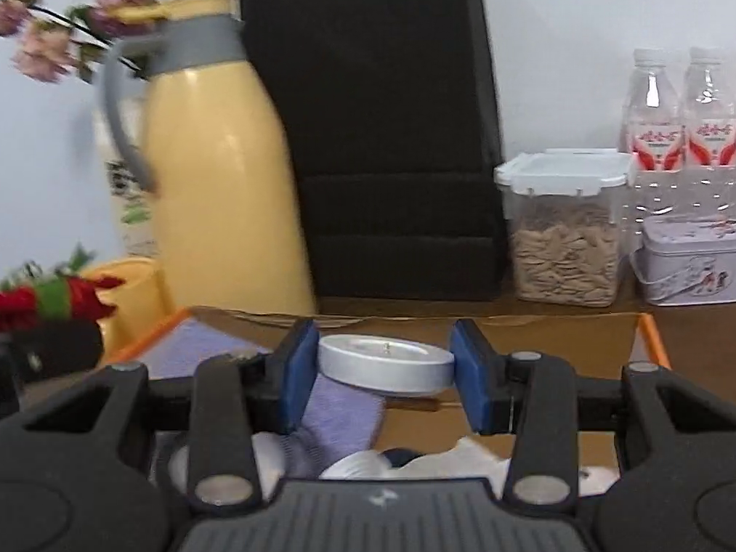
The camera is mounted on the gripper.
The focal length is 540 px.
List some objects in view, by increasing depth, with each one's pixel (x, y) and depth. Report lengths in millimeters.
- purple cloth: [339, 420], 325 mm
- clear plastic food container: [564, 207], 451 mm
- yellow cup: [143, 301], 455 mm
- pink flower: [43, 54], 482 mm
- clear plastic water bottle: [652, 131], 487 mm

